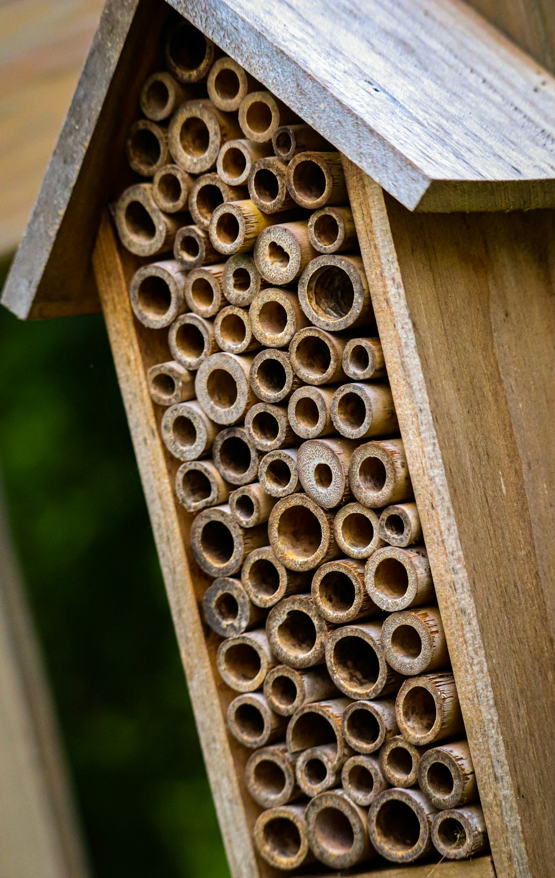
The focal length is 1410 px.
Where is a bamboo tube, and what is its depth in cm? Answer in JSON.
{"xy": [336, 292], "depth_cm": 31.4}
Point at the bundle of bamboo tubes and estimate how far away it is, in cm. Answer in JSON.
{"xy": [293, 473], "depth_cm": 31.1}
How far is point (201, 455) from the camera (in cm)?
33.2
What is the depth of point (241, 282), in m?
0.322
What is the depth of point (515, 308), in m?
0.323
